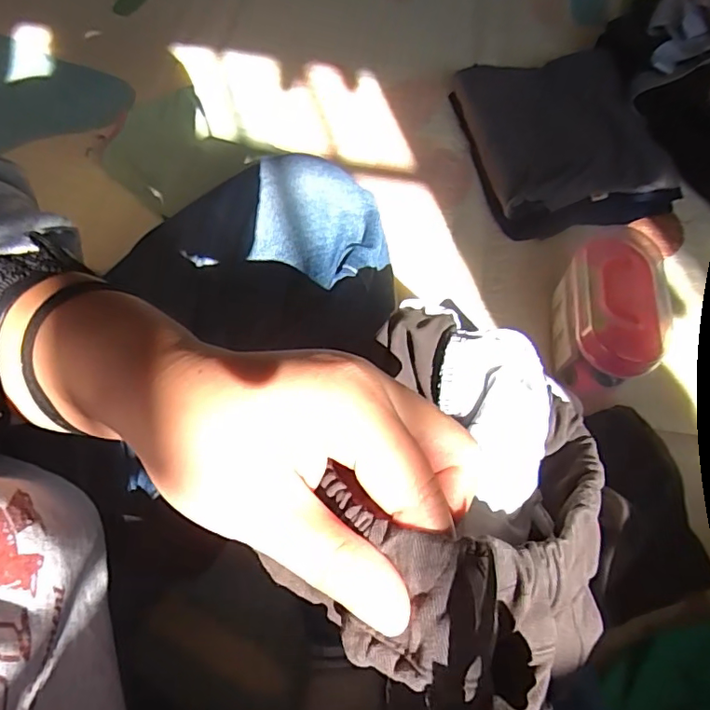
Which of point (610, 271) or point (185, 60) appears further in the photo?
point (185, 60)

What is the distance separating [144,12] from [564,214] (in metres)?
0.79

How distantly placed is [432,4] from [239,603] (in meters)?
0.85

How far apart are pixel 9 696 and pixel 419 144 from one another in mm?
672

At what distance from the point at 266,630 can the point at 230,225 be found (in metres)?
0.30

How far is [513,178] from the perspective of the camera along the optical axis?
608 millimetres

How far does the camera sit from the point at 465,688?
0.14 m

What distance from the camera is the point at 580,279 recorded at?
1.627 feet

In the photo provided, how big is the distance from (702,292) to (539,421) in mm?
491

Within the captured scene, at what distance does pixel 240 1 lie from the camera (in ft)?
2.82

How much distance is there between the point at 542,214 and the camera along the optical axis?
601 mm

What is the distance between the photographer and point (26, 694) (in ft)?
0.63

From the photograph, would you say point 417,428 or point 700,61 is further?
point 700,61

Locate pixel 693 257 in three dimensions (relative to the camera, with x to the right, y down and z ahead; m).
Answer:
(0.382, -0.110, 0.605)

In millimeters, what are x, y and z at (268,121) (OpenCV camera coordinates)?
(-120, -326, 748)

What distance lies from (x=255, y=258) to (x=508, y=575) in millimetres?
236

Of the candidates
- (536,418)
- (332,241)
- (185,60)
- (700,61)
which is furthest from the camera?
(185,60)

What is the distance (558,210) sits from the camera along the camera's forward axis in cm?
60.2

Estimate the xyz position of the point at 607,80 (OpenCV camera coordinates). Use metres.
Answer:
(0.306, -0.332, 0.648)

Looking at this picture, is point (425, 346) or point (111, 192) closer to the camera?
point (425, 346)

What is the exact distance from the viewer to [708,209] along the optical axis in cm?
64.8

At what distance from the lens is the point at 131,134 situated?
2.089ft

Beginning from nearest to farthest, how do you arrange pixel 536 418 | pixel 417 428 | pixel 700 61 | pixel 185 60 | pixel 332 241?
pixel 417 428 → pixel 536 418 → pixel 332 241 → pixel 700 61 → pixel 185 60
